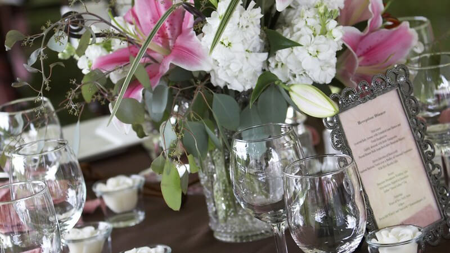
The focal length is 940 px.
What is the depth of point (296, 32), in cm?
108.8
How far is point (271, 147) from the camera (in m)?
1.038
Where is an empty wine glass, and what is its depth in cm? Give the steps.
Position in the image: (53, 175)
Endpoints: (27, 143), (80, 215)
Size in the image = sqrt((80 - 27)^2 + (215 - 143)^2) = 89 px
Physical size: about 11.0 cm
Depth = focal length * physical size / size in the image = 940 * 11.0 / 89 = 116.2 cm
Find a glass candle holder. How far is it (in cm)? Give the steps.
Position in the image: (121, 199)
Endpoints: (113, 177), (131, 225)
Size in the image = sqrt((131 - 113)^2 + (225 - 177)^2) = 51 px
Physical size: about 7.2 cm
Depth = focal length * physical size / size in the image = 940 * 7.2 / 51 = 132.7 cm
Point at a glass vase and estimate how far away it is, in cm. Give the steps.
Position in the image: (226, 203)
Endpoints: (207, 154), (244, 240)
Size in the image = sqrt((244 - 207)^2 + (240 - 154)^2) = 94 px
Physical size: about 12.1 cm
Depth = focal length * physical size / size in the image = 940 * 12.1 / 94 = 121.0 cm
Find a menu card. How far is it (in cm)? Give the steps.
Position in the image: (389, 162)
Endpoints: (367, 102), (414, 224)
Size in the image = sqrt((414 - 367)^2 + (224 - 102)^2) = 131 px
Physical size: about 15.4 cm
Depth = focal length * physical size / size in the image = 940 * 15.4 / 131 = 110.5 cm
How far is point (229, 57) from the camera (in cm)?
107.8
